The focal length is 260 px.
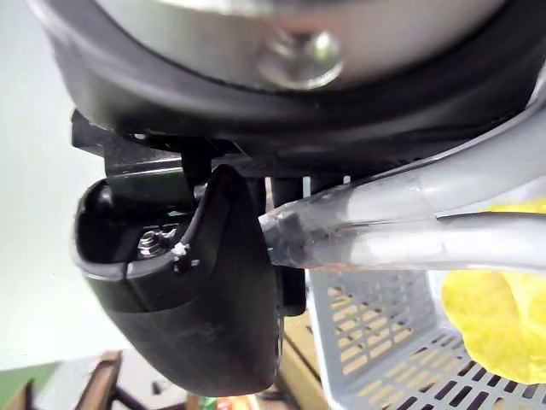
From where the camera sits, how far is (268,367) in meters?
0.086

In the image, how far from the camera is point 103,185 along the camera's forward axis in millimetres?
63

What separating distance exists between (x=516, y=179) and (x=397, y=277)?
0.279 m

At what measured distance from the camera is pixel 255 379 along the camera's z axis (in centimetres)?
8.2

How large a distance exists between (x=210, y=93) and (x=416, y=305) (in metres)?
0.343

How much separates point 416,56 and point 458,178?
0.084ft

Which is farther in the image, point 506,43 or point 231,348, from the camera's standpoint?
point 231,348

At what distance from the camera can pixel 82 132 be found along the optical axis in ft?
0.209

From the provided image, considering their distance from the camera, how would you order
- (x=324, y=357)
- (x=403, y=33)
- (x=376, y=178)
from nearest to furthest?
1. (x=403, y=33)
2. (x=376, y=178)
3. (x=324, y=357)

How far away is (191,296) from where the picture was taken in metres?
0.055

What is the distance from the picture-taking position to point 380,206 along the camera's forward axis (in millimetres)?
64

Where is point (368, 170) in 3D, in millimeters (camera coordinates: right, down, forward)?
(25, -11, 72)

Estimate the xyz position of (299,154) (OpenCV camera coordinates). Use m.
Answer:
(0.005, -0.013, 0.063)

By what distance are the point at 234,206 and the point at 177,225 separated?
0.015m

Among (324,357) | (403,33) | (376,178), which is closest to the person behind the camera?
(403,33)

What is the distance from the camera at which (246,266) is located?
0.230 ft

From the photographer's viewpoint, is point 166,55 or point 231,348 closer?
point 166,55

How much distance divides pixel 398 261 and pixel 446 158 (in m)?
0.027

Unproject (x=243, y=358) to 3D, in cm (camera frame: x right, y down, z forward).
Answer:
(-1.0, 4.3, 7.3)

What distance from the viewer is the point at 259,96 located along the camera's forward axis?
49mm

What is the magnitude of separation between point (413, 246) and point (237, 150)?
0.049 metres

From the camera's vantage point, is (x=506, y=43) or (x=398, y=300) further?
(x=398, y=300)

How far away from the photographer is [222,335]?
0.065 metres
